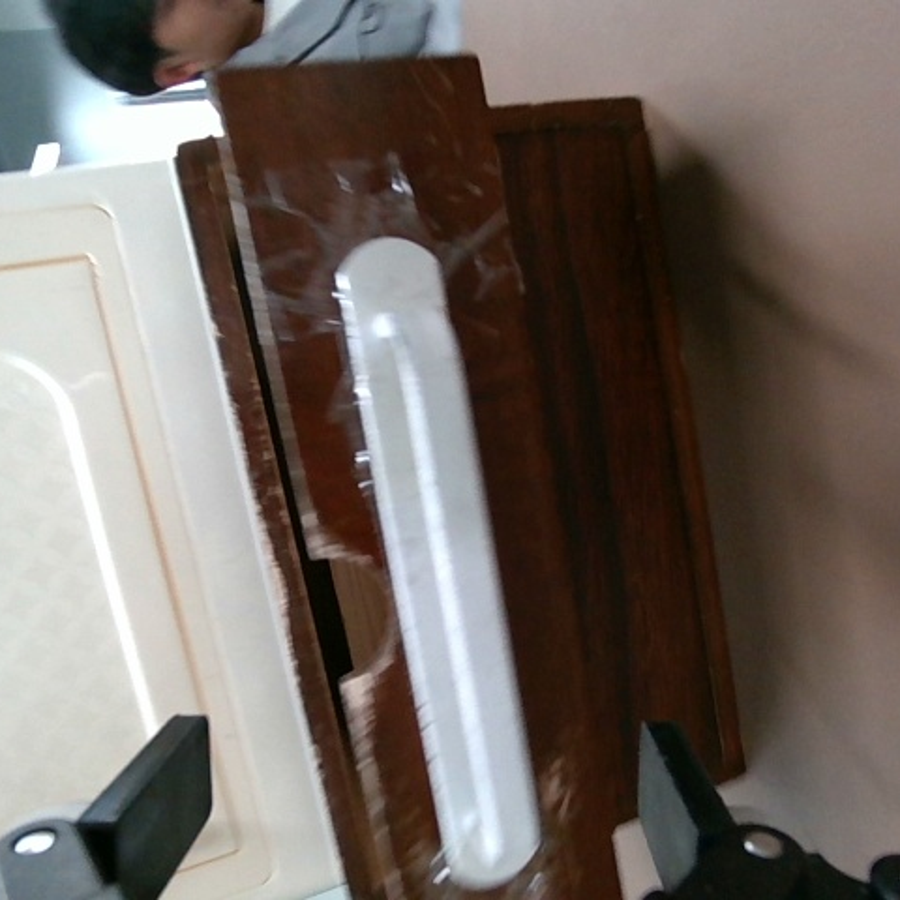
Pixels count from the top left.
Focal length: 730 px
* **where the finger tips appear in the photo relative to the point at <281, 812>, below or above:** above
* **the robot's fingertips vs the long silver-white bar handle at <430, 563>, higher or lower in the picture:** lower
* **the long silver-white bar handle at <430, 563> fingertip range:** 65 mm
